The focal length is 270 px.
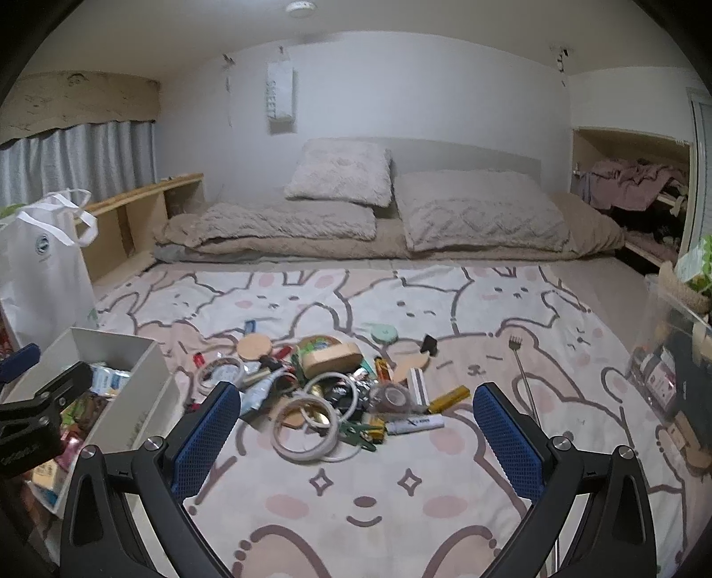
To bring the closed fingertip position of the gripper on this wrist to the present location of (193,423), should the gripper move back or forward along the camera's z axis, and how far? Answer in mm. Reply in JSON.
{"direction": "back", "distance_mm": 55}

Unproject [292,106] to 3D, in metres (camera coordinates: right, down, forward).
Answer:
(-0.281, -0.845, 0.914)

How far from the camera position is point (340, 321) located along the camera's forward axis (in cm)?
55.9

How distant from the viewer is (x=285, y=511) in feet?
0.753

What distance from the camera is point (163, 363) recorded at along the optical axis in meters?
0.337

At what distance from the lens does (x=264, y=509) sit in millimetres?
229

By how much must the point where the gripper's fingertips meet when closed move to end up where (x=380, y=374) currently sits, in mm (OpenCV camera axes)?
(32, 69, 283)

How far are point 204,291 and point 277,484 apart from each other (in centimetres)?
58.8

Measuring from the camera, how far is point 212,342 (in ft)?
1.660

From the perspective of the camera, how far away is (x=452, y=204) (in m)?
0.862

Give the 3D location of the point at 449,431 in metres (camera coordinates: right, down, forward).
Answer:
(0.119, 0.166, 0.322)

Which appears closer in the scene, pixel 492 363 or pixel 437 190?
pixel 492 363

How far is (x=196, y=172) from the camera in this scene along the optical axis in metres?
1.112

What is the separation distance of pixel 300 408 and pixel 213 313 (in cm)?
37.8

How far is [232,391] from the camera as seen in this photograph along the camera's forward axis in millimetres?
100

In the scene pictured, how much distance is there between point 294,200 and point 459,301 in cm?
69.1

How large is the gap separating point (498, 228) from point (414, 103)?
0.688 metres

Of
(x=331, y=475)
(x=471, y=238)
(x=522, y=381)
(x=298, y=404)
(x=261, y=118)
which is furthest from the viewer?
(x=261, y=118)

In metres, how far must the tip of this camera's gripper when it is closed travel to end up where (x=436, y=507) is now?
0.222

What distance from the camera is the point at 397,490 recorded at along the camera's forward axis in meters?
0.255

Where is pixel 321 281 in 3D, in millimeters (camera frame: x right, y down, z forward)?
(-98, -64, 710)

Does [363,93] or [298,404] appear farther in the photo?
[363,93]

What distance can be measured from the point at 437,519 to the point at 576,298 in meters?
0.663

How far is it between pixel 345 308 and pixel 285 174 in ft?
2.901

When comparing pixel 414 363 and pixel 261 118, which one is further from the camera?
pixel 261 118

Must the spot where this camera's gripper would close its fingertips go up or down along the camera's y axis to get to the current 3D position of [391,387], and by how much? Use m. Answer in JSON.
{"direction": "down", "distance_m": 0.074}

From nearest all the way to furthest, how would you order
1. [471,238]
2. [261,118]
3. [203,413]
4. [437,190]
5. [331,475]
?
[203,413] → [331,475] → [471,238] → [437,190] → [261,118]
